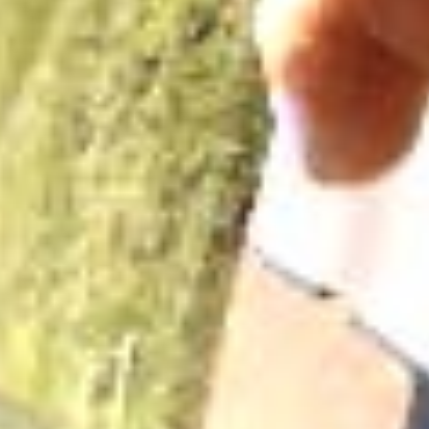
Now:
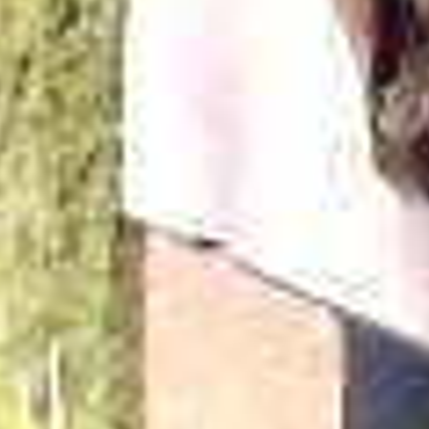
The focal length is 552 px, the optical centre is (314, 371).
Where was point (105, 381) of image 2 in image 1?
[171, 381]
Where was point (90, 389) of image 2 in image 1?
[155, 384]
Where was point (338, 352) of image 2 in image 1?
[404, 400]
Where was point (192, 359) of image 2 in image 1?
[261, 378]
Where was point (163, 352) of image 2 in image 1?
[234, 365]
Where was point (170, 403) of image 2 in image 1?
[230, 414]
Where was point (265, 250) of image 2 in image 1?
[381, 311]
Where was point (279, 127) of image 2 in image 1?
[419, 206]
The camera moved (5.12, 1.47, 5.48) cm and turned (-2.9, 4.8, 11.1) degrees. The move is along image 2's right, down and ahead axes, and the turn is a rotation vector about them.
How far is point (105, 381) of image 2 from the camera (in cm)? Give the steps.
Match in image 1: (171, 381)
Lens distortion: too large to triangulate
Estimated depth: about 174.9 cm
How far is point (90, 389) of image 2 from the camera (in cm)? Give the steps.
Match in image 1: (155, 384)
Lens distortion: too large to triangulate
Estimated depth: about 182.2 cm
